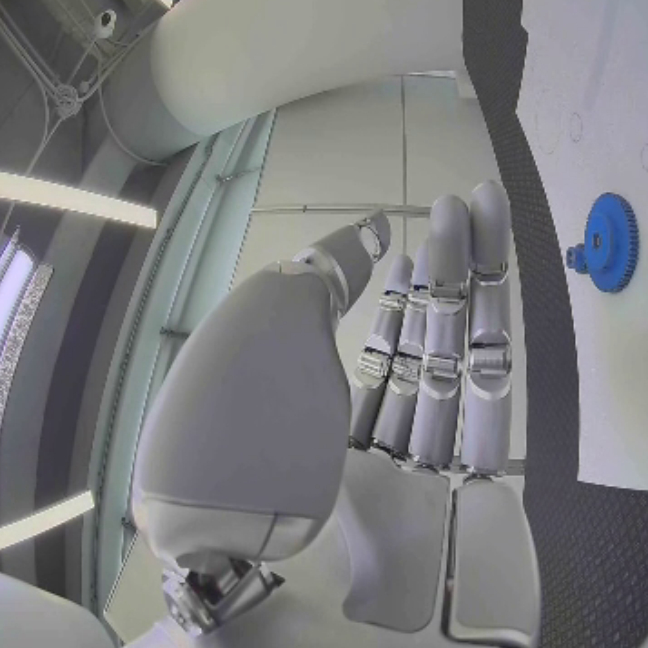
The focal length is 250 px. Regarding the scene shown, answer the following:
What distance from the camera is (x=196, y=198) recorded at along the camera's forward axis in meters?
1.934

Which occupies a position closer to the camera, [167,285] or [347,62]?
[347,62]

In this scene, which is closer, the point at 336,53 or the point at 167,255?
the point at 336,53

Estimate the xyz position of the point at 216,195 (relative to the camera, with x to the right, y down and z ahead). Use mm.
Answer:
(-1012, -968, 2061)

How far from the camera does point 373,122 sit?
137.4 centimetres

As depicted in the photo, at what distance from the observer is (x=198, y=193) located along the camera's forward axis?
6.383 feet

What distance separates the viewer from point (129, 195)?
1.497m

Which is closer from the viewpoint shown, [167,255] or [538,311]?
[538,311]

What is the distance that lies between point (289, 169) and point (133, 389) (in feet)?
5.684

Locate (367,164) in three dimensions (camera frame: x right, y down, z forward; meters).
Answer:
(0.259, -0.749, 1.311)

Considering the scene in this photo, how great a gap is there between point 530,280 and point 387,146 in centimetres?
132.0

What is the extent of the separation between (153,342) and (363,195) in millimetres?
1797

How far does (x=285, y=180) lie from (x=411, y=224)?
782mm

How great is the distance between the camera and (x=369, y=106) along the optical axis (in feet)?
4.640

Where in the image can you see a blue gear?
[610,240]

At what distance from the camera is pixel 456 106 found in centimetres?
127.9

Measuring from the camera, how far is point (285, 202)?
1.367 meters

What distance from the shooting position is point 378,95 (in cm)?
142.1
